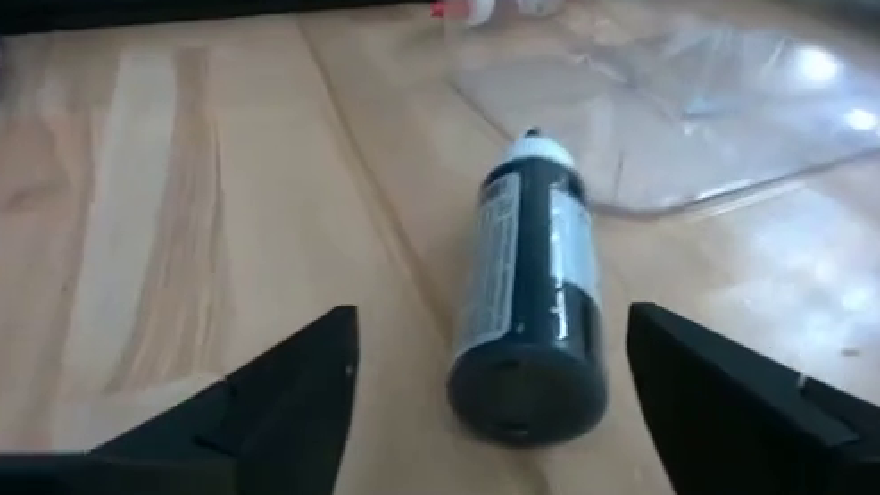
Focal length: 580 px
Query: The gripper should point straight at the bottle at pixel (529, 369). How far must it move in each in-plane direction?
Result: Right 0.005 m and down 0.012 m
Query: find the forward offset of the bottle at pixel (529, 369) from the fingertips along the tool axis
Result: Roughly 0.008 m
